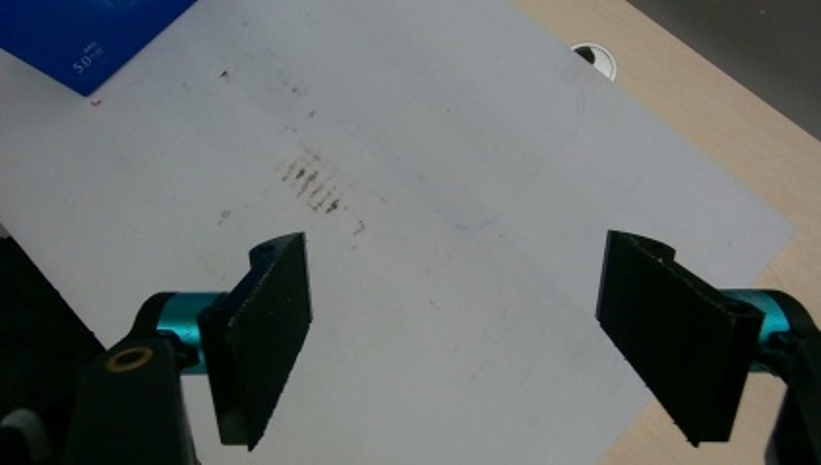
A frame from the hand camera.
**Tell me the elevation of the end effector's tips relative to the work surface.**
11 inches

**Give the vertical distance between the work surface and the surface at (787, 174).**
0 inches

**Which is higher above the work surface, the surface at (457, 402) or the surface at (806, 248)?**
the surface at (457, 402)

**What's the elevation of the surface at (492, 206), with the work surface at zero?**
1 inch

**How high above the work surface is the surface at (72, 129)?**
1 inch

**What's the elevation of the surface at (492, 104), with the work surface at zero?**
1 inch

